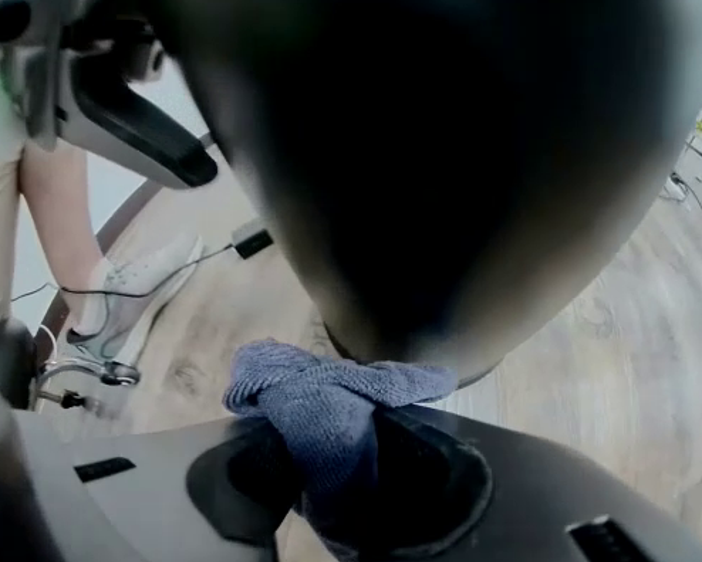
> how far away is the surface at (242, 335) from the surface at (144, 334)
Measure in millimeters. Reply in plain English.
The distance from the surface at (144, 334) to the surface at (242, 335) is 214 millimeters.
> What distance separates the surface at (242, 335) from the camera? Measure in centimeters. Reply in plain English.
In camera coordinates, the surface at (242, 335) has a depth of 24.9 centimeters.
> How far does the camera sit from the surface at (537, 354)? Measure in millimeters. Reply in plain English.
The surface at (537, 354) has a depth from the camera of 172 millimeters.
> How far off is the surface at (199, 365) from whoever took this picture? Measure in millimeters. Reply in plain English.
Along the camera's viewing axis, the surface at (199, 365) is 232 millimeters out.
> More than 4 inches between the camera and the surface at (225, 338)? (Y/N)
Y
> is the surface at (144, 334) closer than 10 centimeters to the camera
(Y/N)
N
